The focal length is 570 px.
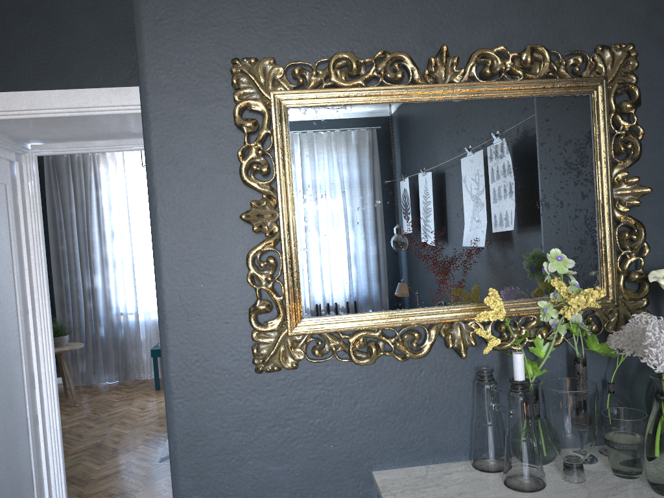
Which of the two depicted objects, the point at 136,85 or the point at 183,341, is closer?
the point at 183,341

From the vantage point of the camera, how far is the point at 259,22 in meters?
1.42

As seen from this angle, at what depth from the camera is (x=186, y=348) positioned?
56.0 inches

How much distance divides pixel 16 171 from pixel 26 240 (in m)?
0.39

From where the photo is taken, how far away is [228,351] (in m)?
1.43

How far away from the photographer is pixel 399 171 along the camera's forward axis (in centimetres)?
144

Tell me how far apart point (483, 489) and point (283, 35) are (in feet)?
3.91

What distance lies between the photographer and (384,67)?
142cm

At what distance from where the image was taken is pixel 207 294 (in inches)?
56.1

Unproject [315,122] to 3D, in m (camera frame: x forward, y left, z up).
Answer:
(1.42, 0.04, 0.34)

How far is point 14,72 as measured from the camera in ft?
7.98

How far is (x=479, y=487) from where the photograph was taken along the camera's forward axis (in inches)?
53.0

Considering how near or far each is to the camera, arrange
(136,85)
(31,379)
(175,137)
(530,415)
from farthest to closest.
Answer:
1. (31,379)
2. (136,85)
3. (175,137)
4. (530,415)

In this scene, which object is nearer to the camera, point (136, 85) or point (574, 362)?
point (574, 362)

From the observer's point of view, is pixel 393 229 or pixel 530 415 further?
pixel 393 229

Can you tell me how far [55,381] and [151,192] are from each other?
249 cm

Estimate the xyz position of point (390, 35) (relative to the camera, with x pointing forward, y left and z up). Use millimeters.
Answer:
(1451, -147, 561)

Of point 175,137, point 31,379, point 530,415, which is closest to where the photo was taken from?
point 530,415

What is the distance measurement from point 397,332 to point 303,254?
0.31 m

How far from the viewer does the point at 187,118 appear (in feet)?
4.61

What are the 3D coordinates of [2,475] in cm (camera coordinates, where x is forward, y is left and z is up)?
(286, 164, -108)

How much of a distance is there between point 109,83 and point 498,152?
1.77m

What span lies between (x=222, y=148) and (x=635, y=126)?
106 centimetres
